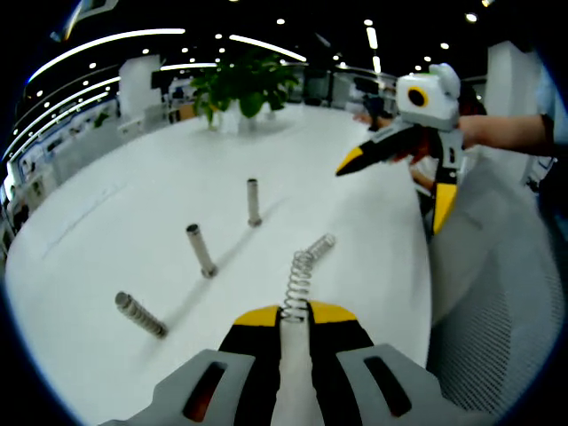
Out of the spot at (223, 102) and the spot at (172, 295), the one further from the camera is the spot at (223, 102).
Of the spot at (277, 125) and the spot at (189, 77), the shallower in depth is the spot at (277, 125).
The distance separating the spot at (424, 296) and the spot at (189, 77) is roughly 5952mm.
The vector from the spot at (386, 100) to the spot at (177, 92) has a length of 5497mm.
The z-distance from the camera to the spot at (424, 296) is 149mm.
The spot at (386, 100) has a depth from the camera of 3828mm.
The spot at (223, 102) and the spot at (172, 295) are 567mm apart.
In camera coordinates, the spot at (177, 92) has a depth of 3465mm.
